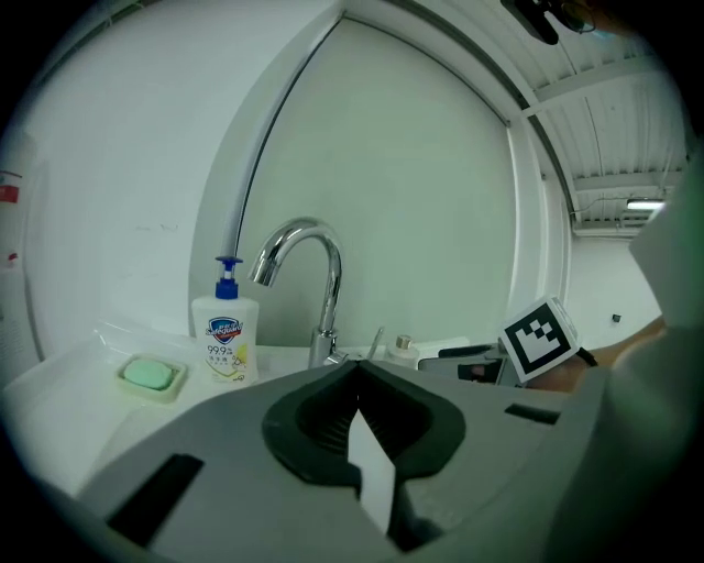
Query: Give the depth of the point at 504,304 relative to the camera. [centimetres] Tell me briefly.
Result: Close to 92.9 cm.
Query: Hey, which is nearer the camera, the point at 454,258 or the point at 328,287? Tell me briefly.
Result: The point at 328,287 is the nearer one.
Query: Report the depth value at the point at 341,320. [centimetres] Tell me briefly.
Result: 49.8 cm or so.
